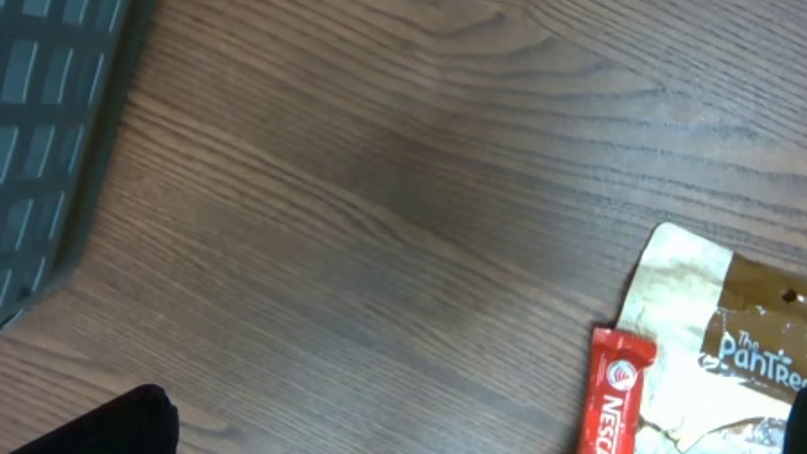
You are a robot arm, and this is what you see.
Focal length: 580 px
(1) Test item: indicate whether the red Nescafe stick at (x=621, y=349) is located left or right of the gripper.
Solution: Right
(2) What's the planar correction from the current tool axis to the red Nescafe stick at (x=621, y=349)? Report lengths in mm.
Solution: Right 78 mm and down 128 mm
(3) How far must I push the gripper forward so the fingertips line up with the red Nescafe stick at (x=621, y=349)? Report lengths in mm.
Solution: Roughly 175 mm
